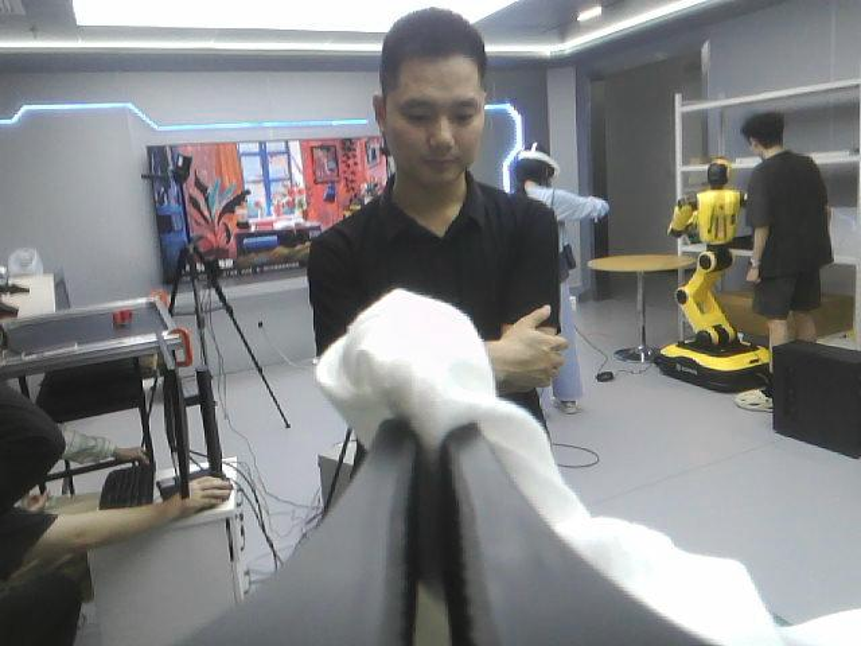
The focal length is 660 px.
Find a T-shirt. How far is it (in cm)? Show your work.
Location: (787, 195)
Edge pixels: (781, 152), (792, 273)
Span in pixels = sqrt((792 - 781)^2 + (273 - 152)^2) = 121 px
Actual span: about 60.0 cm
Depth = focal length * actual span / span in pixels = 660 * 60.0 / 121 = 327.3 cm
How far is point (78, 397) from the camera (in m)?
2.557
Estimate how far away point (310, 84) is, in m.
5.287
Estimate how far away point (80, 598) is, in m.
1.880
